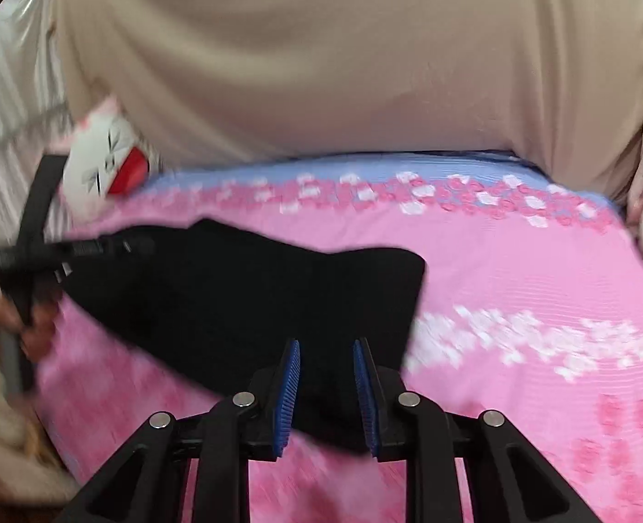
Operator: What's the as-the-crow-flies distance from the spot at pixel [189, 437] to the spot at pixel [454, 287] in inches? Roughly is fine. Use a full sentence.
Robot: Taking depth into account, the spot at pixel [189, 437] and the spot at pixel [454, 287] are 10in apart.
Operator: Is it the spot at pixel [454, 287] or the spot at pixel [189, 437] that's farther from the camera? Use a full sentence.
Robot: For the spot at pixel [454, 287] versus the spot at pixel [189, 437], the deeper object is the spot at pixel [454, 287].
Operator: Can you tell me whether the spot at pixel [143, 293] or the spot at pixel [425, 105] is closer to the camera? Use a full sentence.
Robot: Of the spot at pixel [143, 293] and the spot at pixel [425, 105], the shallower in depth is the spot at pixel [143, 293].
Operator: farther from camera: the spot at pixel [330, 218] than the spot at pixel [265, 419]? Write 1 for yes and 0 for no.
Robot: 1
